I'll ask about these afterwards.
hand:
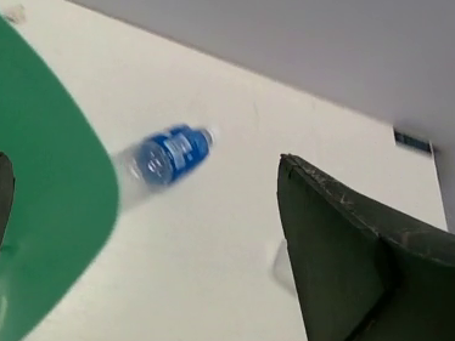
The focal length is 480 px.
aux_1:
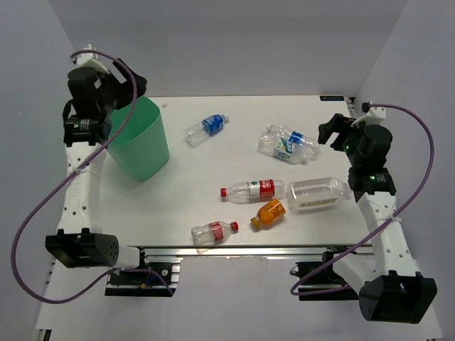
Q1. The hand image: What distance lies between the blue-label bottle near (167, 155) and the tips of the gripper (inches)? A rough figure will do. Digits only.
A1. 16

